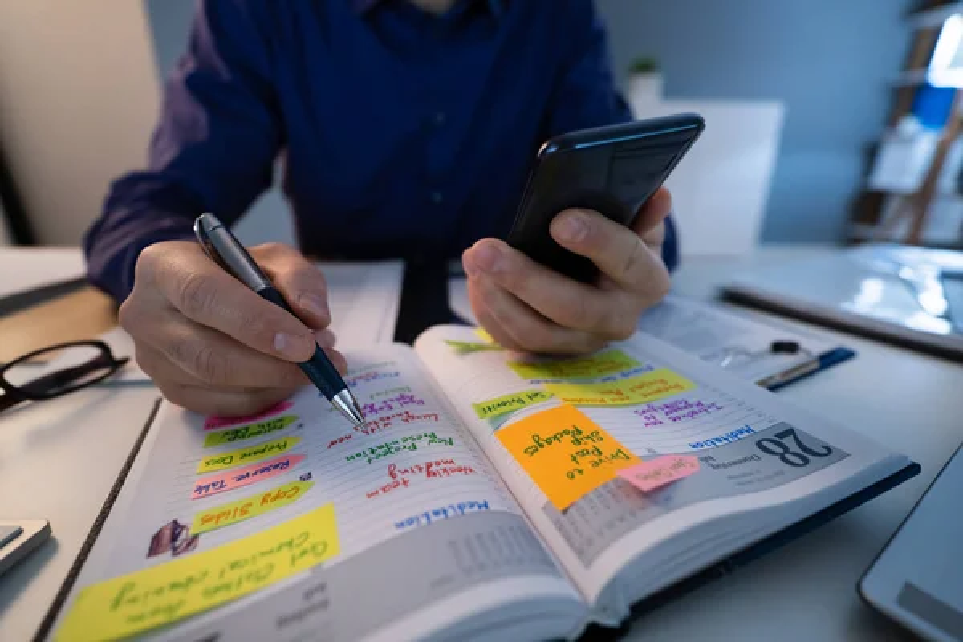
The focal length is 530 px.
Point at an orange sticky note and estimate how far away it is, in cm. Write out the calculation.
Position in the image: (565, 453)
Opposite edges: (496, 432), (637, 463)
Apparent span = √((637 - 496)² + (463 - 432)²) = 144 px
Physical span ≈ 5.6 cm
Distance from the camera = focal length · physical span / apparent span = 530 · 5.6 / 144 = 20.6 cm
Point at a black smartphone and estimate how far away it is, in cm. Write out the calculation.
Position in the image: (597, 182)
Opposite edges: (512, 246), (697, 114)
Apparent span = √((697 - 512)² + (246 - 114)²) = 227 px
Physical span ≈ 9.9 cm
Distance from the camera = focal length · physical span / apparent span = 530 · 9.9 / 227 = 23.1 cm
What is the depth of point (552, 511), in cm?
18.4
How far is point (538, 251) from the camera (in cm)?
26.5
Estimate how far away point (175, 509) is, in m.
0.19
